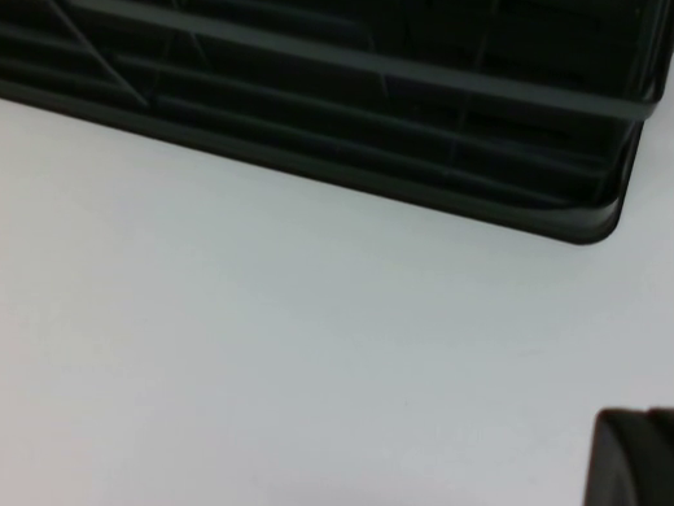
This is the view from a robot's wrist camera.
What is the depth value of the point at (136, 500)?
14.1 inches
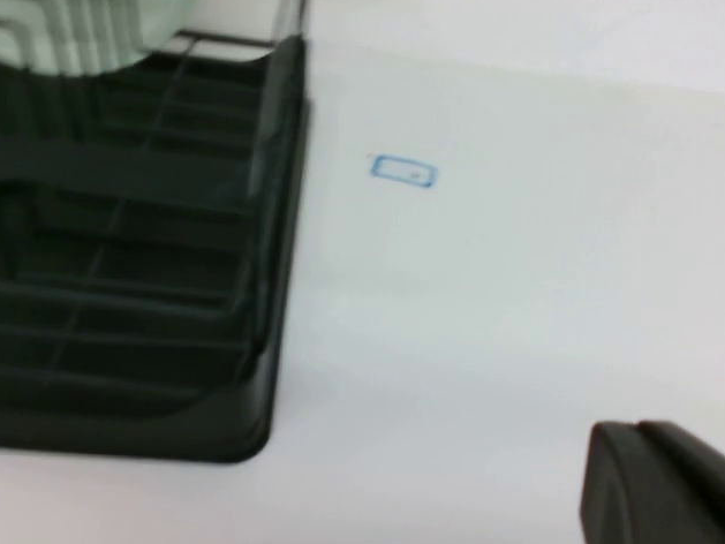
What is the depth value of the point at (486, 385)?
12.2 inches
